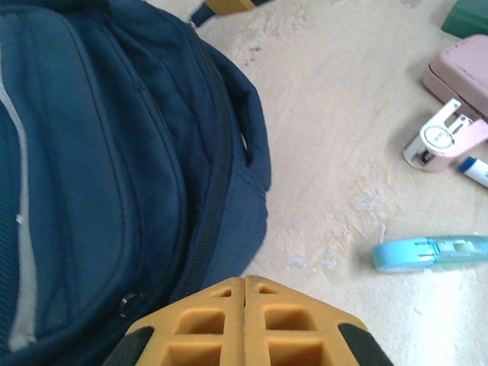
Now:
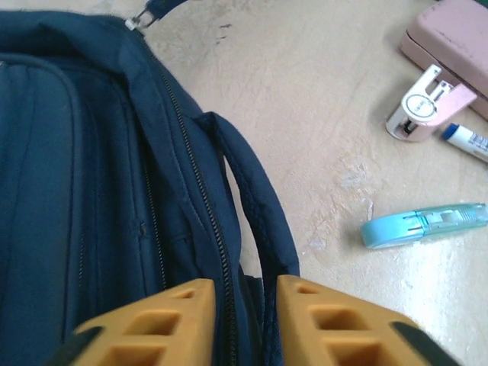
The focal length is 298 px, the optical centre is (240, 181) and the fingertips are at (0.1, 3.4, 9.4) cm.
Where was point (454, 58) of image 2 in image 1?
[475, 94]
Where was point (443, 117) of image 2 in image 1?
[460, 150]
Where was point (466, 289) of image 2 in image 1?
[476, 322]
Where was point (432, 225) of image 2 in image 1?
[444, 253]
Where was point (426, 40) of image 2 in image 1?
[448, 75]
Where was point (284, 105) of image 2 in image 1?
[305, 127]
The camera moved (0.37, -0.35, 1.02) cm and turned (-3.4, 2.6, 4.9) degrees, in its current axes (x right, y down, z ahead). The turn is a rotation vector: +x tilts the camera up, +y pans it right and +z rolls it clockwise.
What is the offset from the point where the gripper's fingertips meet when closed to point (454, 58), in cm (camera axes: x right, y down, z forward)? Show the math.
In image 1: (475, 94)
Lens distortion: small
With the camera's turn undone = (475, 94) rotated by (3.4, -2.6, -4.9) degrees = (450, 59)
Disparity in x = 450 - 454 = -4 px, too small to triangulate
Estimated depth: about 23.7 cm
Right of the camera: about 17.3 cm
Down from the camera: about -9.9 cm
From the fingertips = (right, down, depth) - fingertips = (17.3, -9.9, 23.7) - (0.1, 3.4, 9.4) = (17.2, -13.3, 14.3) cm
Between the fingers? no
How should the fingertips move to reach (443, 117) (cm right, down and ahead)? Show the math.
In image 1: (460, 150)
Lens distortion: small
With the camera's turn undone = (460, 150) rotated by (3.4, -2.6, -4.9) degrees = (438, 115)
Disparity in x = 438 - 443 = -5 px, too small to triangulate
Estimated depth: about 21.4 cm
Right of the camera = (x - centre x) * depth / focal length = (443 - 240) * 21.4 / 298 = 14.6 cm
Down from the camera = (y - centre y) * depth / focal length = (117 - 181) * 21.4 / 298 = -4.6 cm
From the fingertips = (right, down, depth) - fingertips = (14.6, -4.6, 21.4) - (0.1, 3.4, 9.4) = (14.5, -8.0, 12.0) cm
Between the fingers? no
